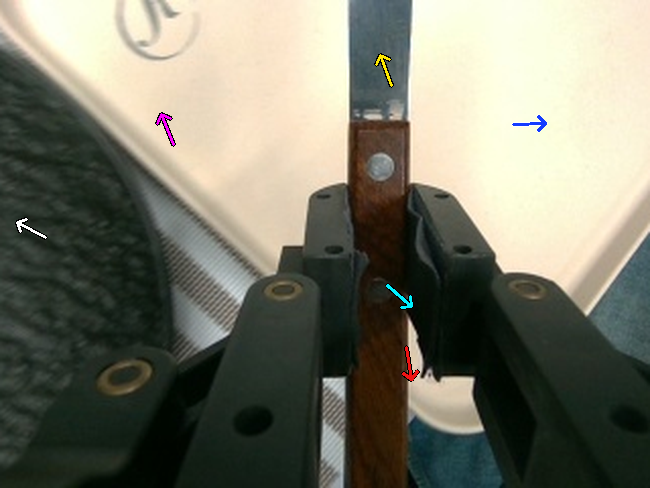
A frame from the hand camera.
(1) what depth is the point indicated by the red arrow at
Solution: 0.186 m
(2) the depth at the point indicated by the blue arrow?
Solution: 0.204 m
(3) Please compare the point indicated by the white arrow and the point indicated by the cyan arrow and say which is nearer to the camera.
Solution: The point indicated by the cyan arrow
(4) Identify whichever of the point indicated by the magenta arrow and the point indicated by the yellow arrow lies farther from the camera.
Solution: The point indicated by the magenta arrow
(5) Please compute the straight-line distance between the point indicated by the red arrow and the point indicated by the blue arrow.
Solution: 0.135 m
